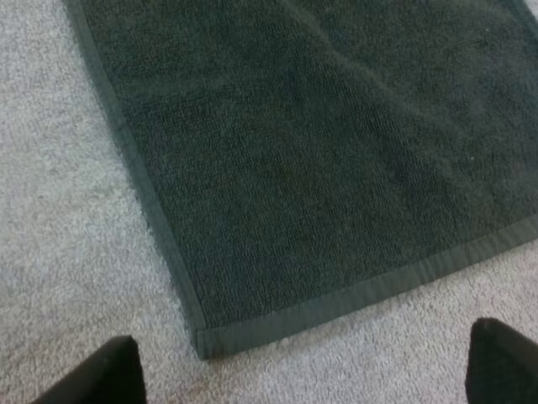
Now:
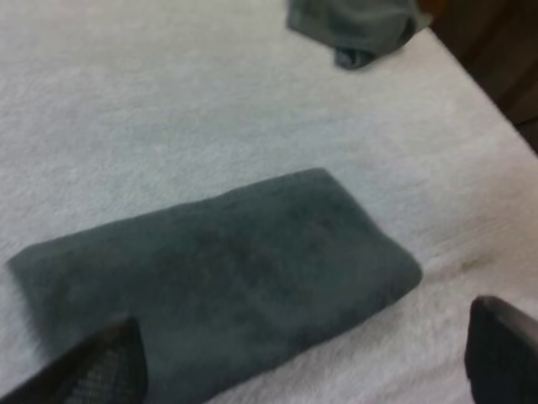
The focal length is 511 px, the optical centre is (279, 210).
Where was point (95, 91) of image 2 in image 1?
out of view
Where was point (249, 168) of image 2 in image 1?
out of view
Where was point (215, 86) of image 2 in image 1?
out of view
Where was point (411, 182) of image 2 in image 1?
out of view
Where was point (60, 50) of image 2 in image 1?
out of view
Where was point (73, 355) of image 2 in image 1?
on the gripper
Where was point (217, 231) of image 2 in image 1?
out of view
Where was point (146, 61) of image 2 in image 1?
out of view
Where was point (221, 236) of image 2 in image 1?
out of view
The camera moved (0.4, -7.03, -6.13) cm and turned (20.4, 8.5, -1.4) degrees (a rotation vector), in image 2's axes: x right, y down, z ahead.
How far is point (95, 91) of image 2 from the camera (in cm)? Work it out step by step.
Match in image 1: out of view, so can't triangulate
Depth: about 44.1 cm
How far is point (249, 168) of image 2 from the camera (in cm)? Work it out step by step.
Match in image 1: out of view, so can't triangulate
Depth: about 45.8 cm
